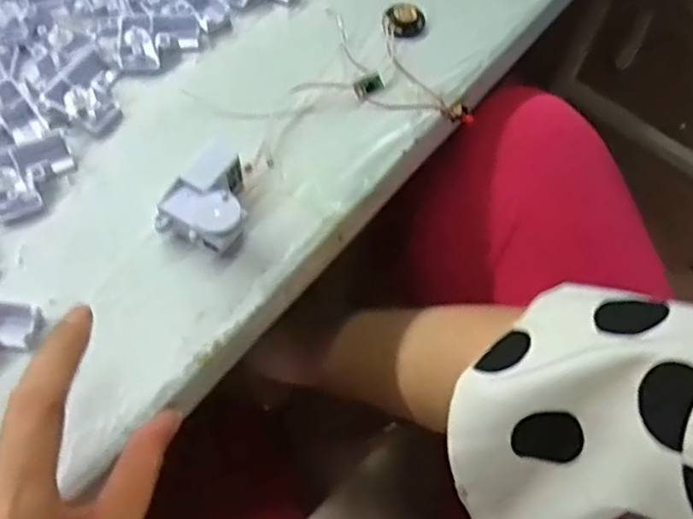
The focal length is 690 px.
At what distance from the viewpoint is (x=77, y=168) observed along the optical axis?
0.361 metres

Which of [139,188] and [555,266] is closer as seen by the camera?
[139,188]

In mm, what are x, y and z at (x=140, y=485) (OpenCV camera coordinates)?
(-82, 91, 276)

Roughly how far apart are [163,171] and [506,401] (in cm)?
20.9

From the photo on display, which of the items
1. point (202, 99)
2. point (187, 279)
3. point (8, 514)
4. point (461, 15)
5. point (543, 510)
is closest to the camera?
point (8, 514)

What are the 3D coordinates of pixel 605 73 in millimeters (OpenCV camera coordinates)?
(527, -378, 1403)

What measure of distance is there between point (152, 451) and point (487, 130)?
0.874 feet

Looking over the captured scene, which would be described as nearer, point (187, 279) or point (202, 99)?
point (187, 279)

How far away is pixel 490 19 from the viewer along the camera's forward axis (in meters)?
0.431

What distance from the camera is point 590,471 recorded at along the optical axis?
283mm

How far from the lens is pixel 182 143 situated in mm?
375

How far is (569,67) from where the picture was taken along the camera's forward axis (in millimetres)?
1058

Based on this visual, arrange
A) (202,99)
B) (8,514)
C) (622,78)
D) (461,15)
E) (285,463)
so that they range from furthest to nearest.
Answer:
(622,78), (285,463), (461,15), (202,99), (8,514)

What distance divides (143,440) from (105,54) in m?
0.226

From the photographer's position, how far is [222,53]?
0.408m

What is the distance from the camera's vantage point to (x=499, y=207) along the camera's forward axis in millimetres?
413

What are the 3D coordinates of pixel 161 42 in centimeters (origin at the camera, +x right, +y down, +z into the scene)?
(-10.7, -12.6, 39.9)

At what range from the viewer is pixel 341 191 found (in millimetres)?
363

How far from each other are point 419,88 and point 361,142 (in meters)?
0.053

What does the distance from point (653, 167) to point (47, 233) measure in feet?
3.599

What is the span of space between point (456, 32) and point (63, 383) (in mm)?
307

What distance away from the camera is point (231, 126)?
38.3 centimetres
